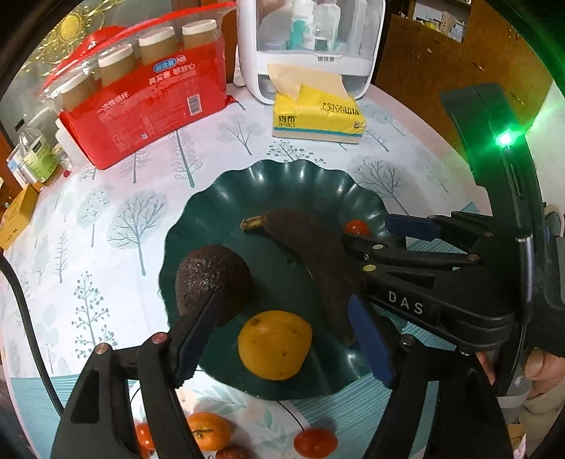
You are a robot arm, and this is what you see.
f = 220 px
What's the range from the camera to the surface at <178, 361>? 0.065m from the camera.
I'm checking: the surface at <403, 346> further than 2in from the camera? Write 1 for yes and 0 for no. 1
